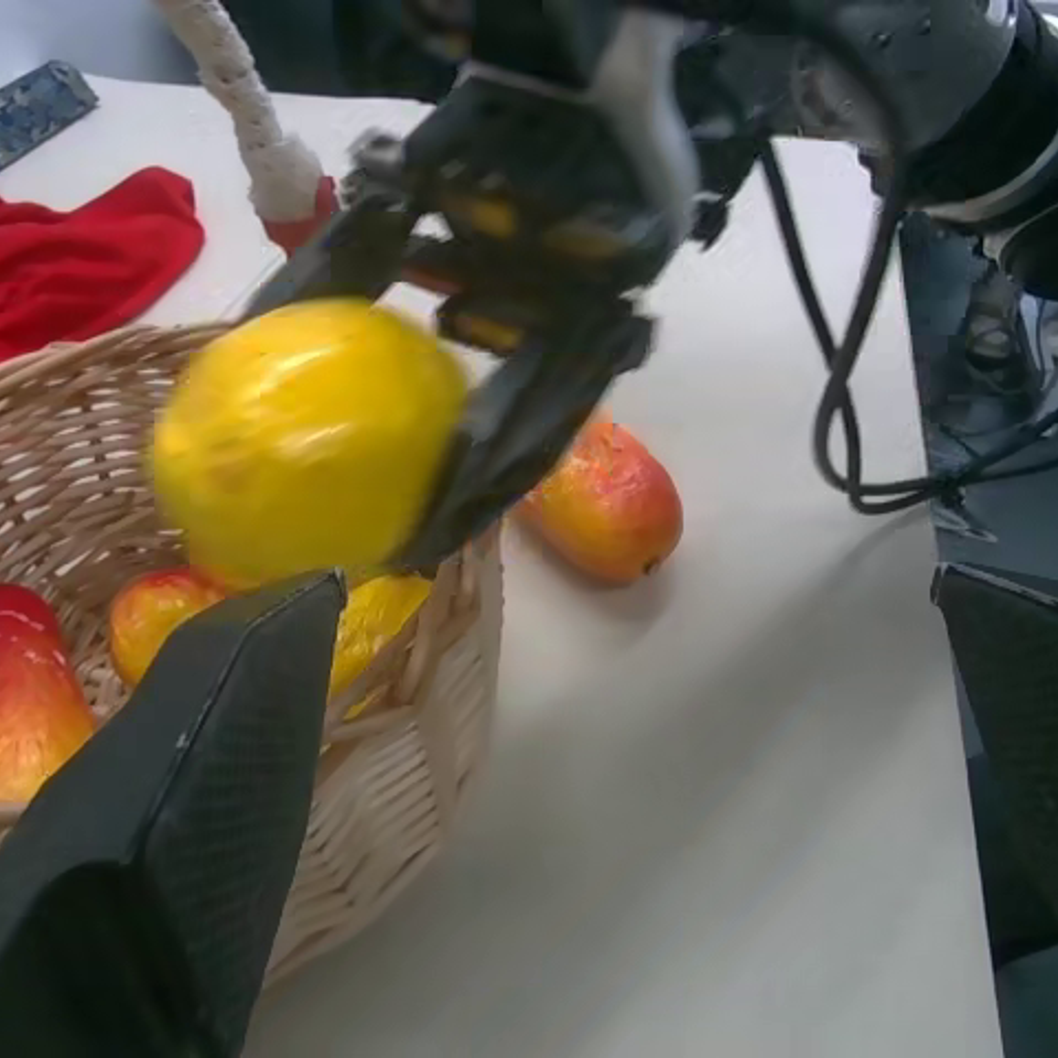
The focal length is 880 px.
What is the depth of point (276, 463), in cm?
14.3
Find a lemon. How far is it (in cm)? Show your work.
Location: (300, 441)
Opposite edges: (175, 390), (427, 498)
Span in the image = √((427 − 175)² + (498 − 390)²) = 274 px
Real span ≈ 4.8 cm
Depth = focal length × real span ÷ span in the image = 880 × 4.8 ÷ 274 = 15.4 cm
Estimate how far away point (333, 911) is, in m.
0.249
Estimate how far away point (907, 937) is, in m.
0.266
